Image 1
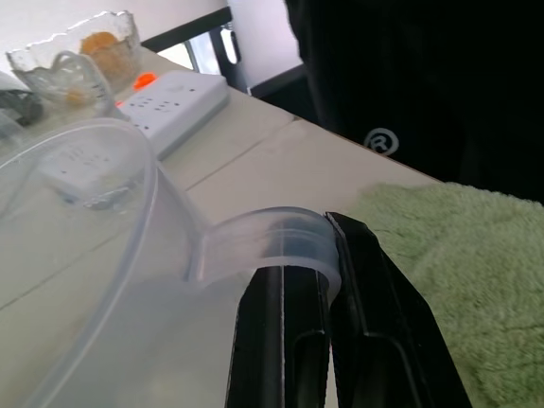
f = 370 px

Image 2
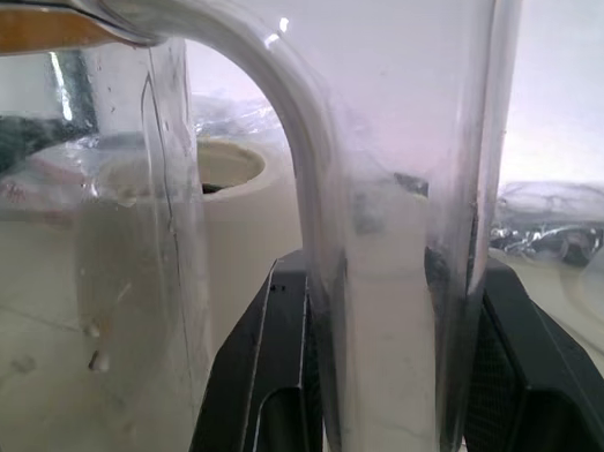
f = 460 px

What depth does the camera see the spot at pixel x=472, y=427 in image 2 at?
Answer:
about 6.8 cm
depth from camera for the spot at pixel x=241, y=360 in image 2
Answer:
about 6.2 cm
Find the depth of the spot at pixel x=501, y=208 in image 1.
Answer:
about 16.9 cm
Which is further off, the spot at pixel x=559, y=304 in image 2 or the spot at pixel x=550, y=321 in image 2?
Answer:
the spot at pixel x=559, y=304 in image 2
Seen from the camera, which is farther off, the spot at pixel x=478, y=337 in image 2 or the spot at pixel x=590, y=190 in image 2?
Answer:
the spot at pixel x=590, y=190 in image 2
